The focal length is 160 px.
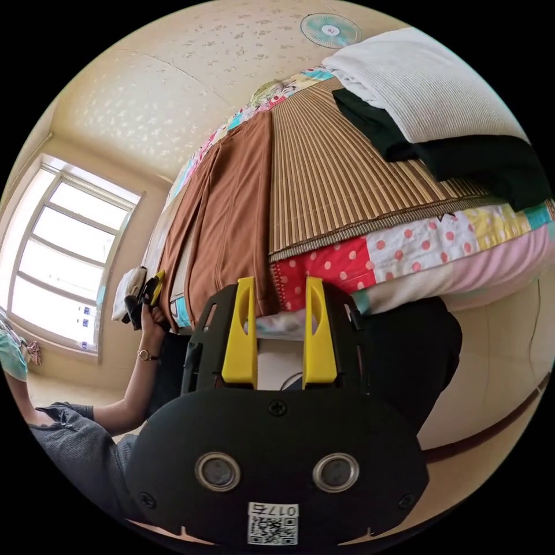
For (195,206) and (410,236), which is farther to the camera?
(195,206)

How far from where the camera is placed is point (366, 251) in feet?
0.438

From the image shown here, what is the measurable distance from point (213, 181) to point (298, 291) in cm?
47.1

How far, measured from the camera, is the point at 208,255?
0.289 m

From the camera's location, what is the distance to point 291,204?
0.197 m

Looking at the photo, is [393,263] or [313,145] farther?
[313,145]

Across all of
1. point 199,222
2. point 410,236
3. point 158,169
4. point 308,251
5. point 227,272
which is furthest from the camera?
point 158,169

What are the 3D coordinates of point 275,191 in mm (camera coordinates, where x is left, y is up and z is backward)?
(2, 143, -226)

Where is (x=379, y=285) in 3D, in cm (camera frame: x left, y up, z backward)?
(-9.6, -0.2, -13.3)

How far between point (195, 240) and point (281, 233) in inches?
10.31

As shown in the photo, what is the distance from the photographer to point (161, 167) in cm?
131.0

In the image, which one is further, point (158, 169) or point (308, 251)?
point (158, 169)

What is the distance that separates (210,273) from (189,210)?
1.173 ft

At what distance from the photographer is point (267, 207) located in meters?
0.219

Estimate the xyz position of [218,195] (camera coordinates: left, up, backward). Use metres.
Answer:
(0.153, 0.232, -0.371)

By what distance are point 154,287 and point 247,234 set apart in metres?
0.370

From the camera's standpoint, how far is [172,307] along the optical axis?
0.348 meters

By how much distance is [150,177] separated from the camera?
1.400m

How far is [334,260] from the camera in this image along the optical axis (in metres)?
0.150

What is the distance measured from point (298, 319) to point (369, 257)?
0.099 metres

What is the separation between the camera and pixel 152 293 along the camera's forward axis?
0.391 meters

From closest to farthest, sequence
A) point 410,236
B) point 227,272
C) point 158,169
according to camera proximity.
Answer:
point 410,236
point 227,272
point 158,169

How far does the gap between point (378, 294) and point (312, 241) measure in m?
0.085
